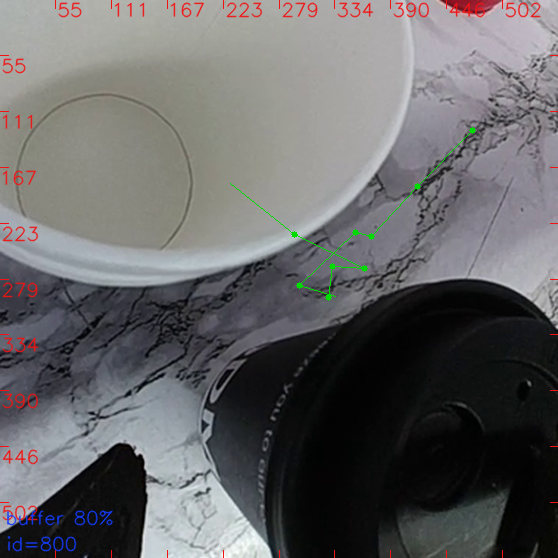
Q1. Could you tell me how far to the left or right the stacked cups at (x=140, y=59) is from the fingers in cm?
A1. 6.1 to the left

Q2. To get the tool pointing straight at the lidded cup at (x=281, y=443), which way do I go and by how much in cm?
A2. 1.0 to the left; 1.6 up

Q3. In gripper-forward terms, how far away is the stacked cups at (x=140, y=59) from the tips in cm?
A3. 8.8

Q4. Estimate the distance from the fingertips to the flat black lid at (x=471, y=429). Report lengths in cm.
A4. 2.9

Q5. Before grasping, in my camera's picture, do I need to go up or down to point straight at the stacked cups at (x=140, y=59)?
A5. up

